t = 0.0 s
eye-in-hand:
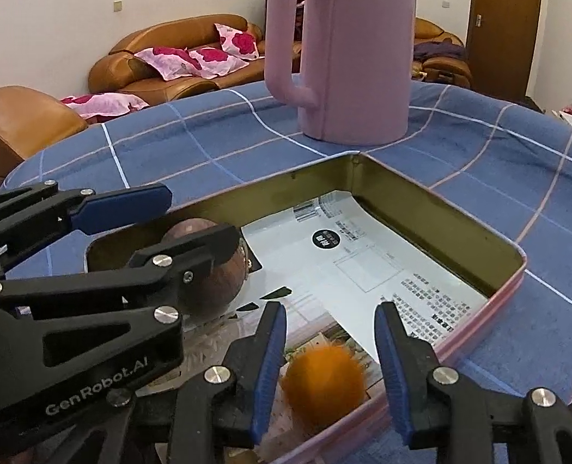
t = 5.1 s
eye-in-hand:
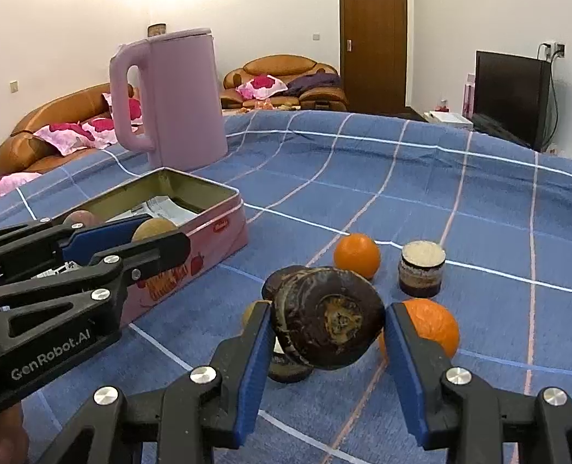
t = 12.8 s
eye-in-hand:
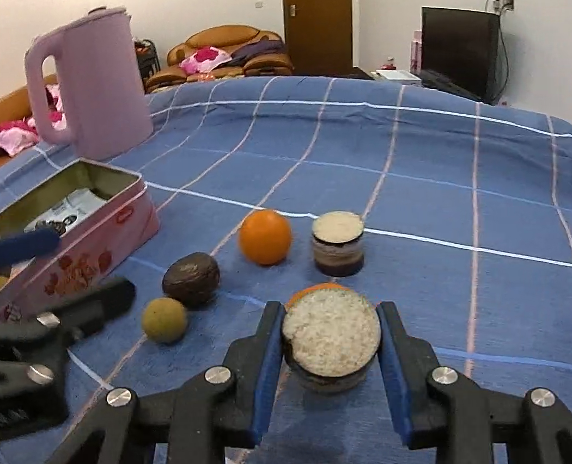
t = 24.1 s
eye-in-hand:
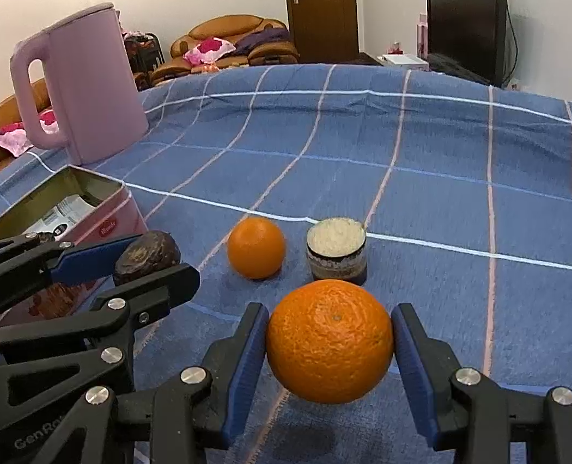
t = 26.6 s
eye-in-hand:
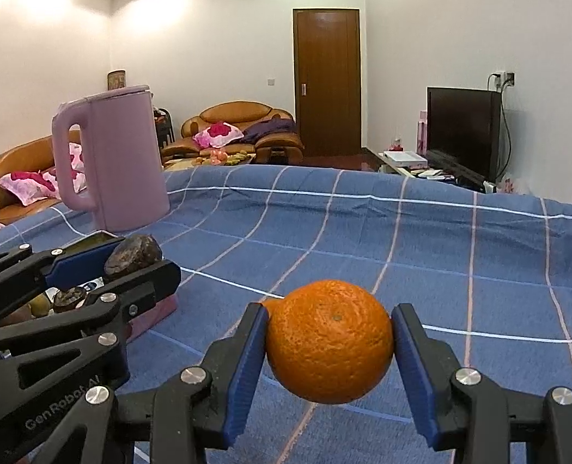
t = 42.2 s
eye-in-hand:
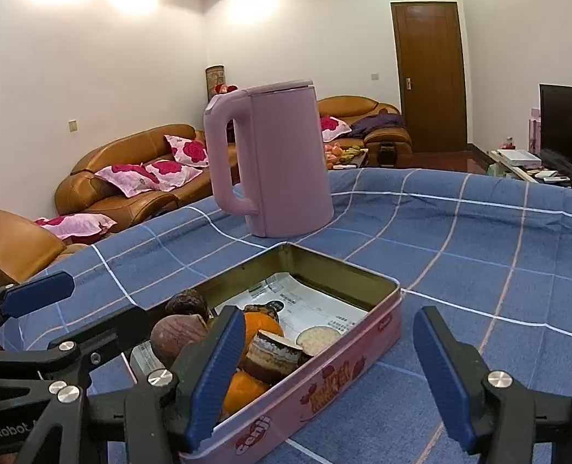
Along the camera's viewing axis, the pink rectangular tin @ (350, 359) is 0.214m out.
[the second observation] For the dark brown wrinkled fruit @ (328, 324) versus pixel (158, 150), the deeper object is pixel (158, 150).
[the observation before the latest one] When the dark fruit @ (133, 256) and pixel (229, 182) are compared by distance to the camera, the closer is the dark fruit @ (133, 256).
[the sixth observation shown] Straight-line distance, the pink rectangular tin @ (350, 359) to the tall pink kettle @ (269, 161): 0.302m.
